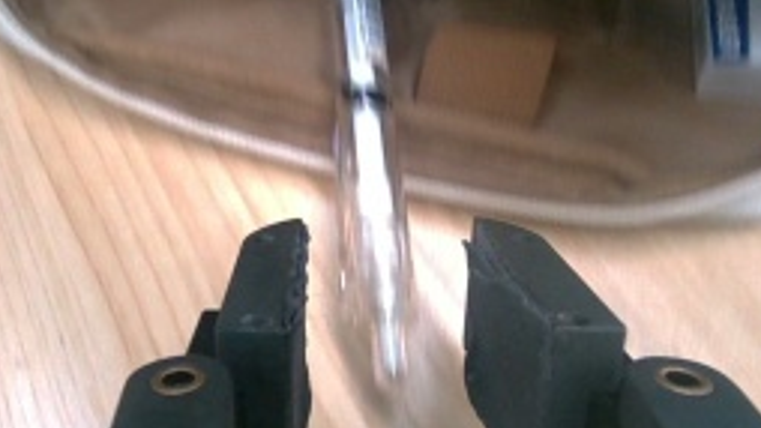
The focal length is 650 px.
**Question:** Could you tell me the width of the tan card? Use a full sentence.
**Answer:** The real-world width of the tan card is close to 2.6 centimeters.

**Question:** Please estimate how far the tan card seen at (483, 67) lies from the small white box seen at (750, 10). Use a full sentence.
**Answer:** The 3D distance between the tan card and the small white box comes to 5.6 centimeters.

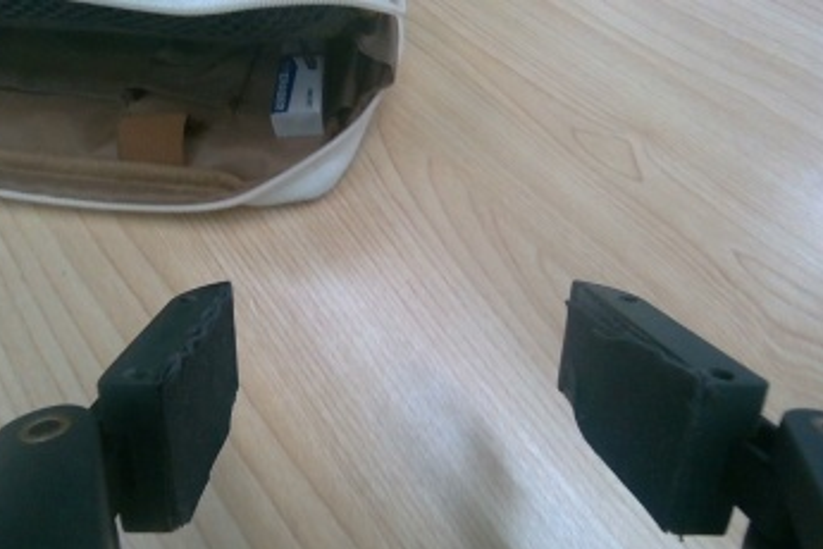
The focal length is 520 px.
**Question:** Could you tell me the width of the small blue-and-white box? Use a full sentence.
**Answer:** The real-world width of the small blue-and-white box is close to 1.7 centimeters.

